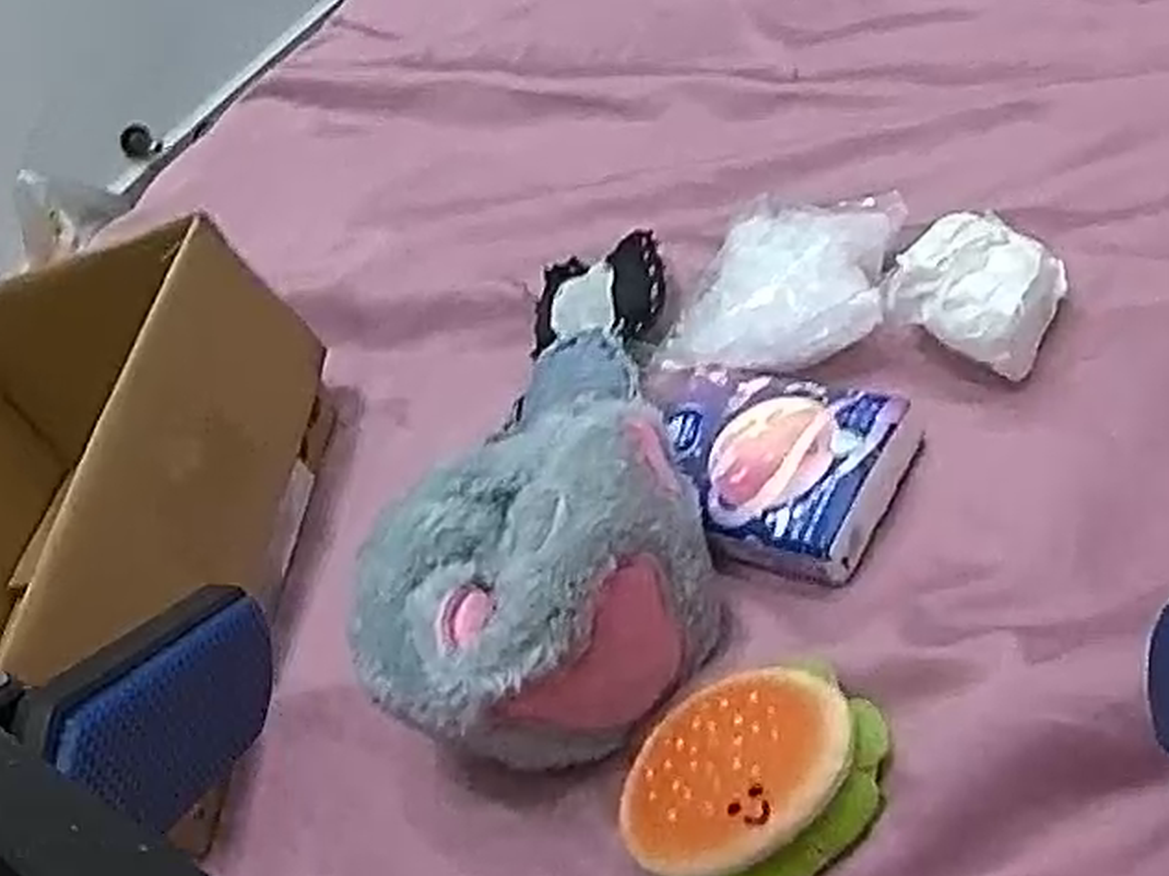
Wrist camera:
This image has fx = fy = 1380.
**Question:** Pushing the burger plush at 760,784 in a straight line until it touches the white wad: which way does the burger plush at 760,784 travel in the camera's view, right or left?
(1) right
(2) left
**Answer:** 1

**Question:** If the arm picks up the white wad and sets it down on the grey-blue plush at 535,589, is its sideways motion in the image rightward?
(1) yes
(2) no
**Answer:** 2

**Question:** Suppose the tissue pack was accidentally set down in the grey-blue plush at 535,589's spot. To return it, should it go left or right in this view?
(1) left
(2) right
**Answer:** 2

